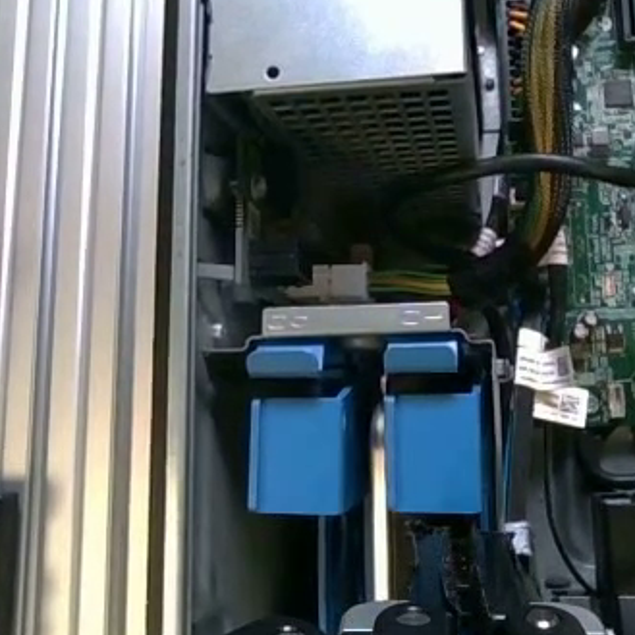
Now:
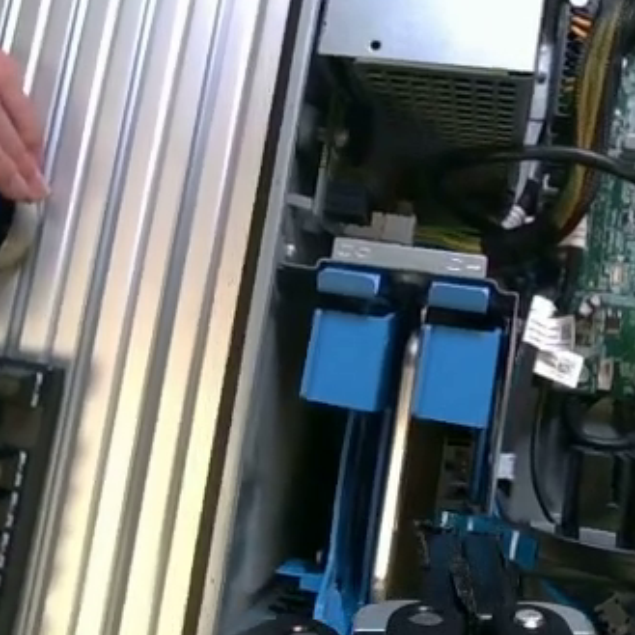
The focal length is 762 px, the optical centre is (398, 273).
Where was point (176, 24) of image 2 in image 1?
[87, 93]
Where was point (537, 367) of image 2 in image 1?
[537, 411]
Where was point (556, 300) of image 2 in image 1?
[546, 327]
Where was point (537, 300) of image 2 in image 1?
[524, 333]
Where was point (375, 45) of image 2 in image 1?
[272, 72]
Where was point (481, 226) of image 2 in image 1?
[448, 260]
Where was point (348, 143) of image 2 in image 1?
[268, 193]
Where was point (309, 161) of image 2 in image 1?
[223, 221]
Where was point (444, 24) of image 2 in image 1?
[351, 33]
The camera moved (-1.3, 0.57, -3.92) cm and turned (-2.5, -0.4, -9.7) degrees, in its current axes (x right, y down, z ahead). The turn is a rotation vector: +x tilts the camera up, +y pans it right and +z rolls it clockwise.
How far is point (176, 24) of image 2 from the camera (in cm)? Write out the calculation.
Match in image 1: (87, 93)
Lens distortion: small
Without the rotation = (87, 93) rotated by (2.5, 0.4, 9.7) degrees = (127, 8)
Shift in x = 127 − 176 = -49 px
Pixels from centre = 127 − 398 = -271 px
Depth = (focal length × move right − pixels from centre × move ahead) ÷ shift = (762 × (-1.3) − (-271) × (-3.92)) ÷ (-49) = (-990.6 − 1062.32) ÷ (-49) = -2052.92 ÷ (-49) = 41.9 cm
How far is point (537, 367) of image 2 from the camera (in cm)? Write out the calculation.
Match in image 1: (537, 411)
Lens distortion: small
Without the rotation = (537, 411) rotated by (2.5, 0.4, 9.7) degrees = (519, 399)
Shift in y = 399 − 367 = 32 px
Pixels from centre = 399 − 273 = 126 px
Depth = (focal length × move down − pixels from centre × move ahead) ÷ shift = (762 × 0.57 − 126 × (-3.92)) ÷ 32 = (434.34 − (-493.92)) ÷ 32 = 928.26 ÷ 32 = 29.0 cm
